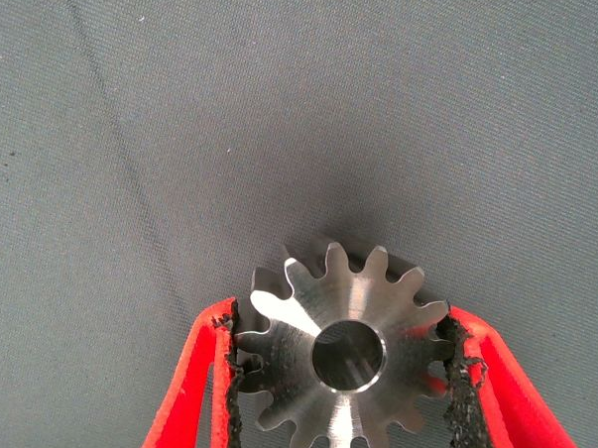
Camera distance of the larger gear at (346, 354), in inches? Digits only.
3.3
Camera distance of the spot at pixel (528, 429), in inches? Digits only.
2.5
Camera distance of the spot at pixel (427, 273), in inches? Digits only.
5.2
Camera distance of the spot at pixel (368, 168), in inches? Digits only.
4.9
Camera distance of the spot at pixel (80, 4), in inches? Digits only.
4.5
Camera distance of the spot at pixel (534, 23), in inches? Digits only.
4.6
